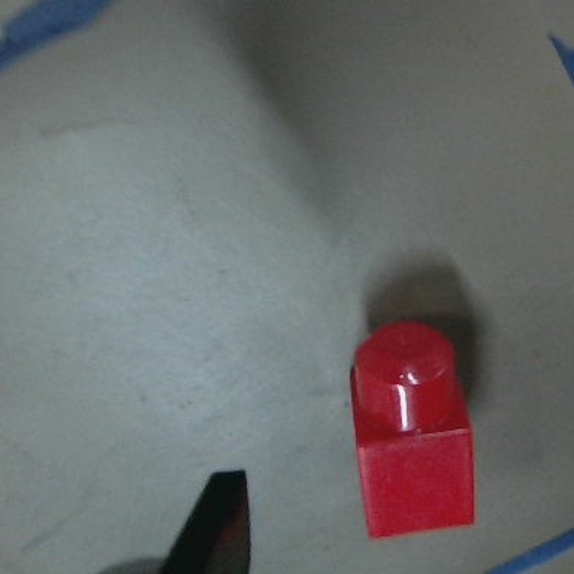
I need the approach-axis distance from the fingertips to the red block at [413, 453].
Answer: 1.0 inches along the approach axis.
